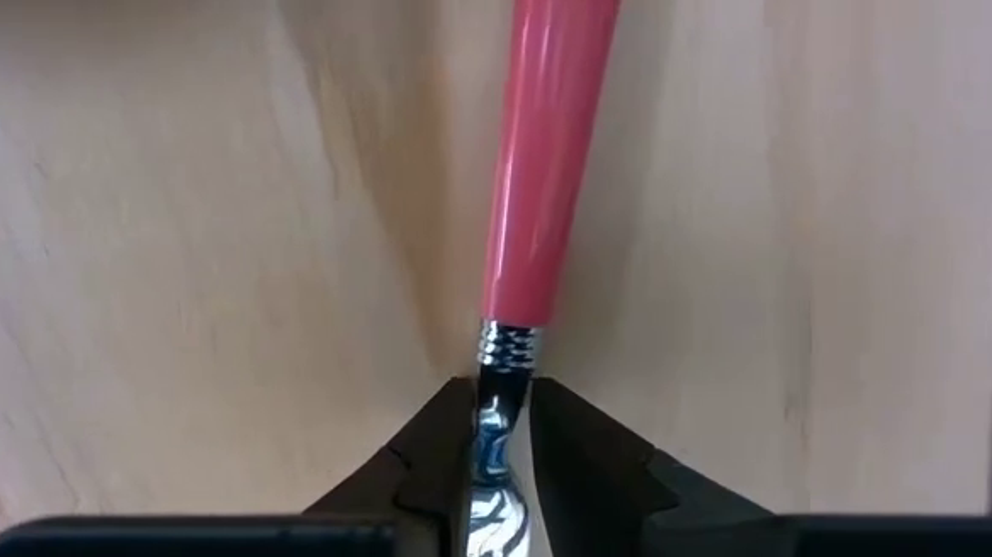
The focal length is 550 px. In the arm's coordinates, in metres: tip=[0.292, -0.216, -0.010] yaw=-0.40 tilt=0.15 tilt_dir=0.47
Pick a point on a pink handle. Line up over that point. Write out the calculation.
Pink handle: at (546, 170)
Spot straight below the gripper: (511, 406)
Gap right in the image ≈ 0.004 m
Gap up in the image ≈ 0.045 m
Image right, in the arm's axes = (cos(yaw), sin(yaw)) = (cos(-0.40), sin(-0.40)) = (0.921, -0.389)
Image up, in the arm's axes = (-sin(yaw), cos(yaw)) = (0.389, 0.921)
Move = gap right × image right + gap up × image up = 0.004 × (0.921, -0.389) + 0.045 × (0.389, 0.921) = (0.021, 0.040) m
Target = tip + move = (0.292, -0.216) + (0.021, 0.040) = (0.313, -0.176) m
Length of the move = √(0.021² + 0.040²) = 0.045 m
Lined up already (within 0.02 m)? 0.045 ≥ 0.02, so no
